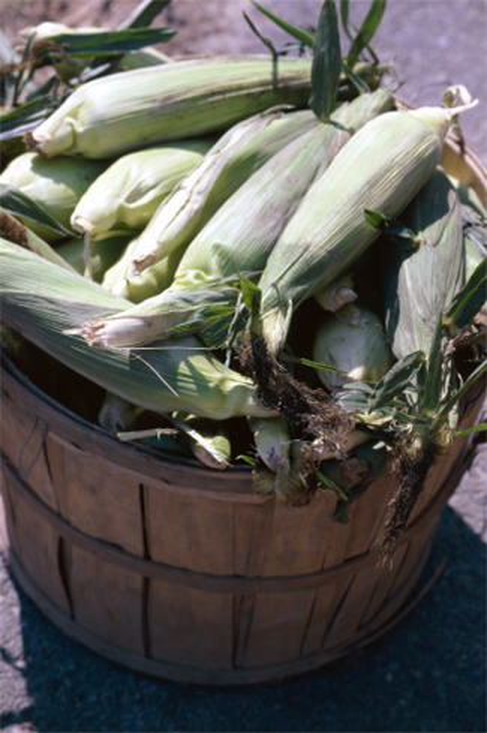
Which is farther away in this picture, the corn husk at column 237, row 233 or the green husk leaf at column 107, row 42?
green husk leaf
I'd like to know which is nearer the camera: the green leaf blade at column 396, row 379 or point column 60, row 227.
green leaf blade at column 396, row 379
Depth to point column 309, row 327, please. I need it in mm. Leave out the unit.
754
Find the distance between point column 128, row 556 and the camera. I need it in mm. Leave out the unit.
769
Where along the depth axis is point column 342, row 248, counting from the camera? I need it in mm. Leave out the unit.
717
Let me check the distance from the green leaf blade at column 396, row 379 to the green husk leaf at column 107, row 42. I need it in mm. Leave out the unit.
423
In three-dimensional space, how far apart are the corn husk at column 237, row 233 and point column 60, row 227? I need it in mm. Leave out the unit.
149
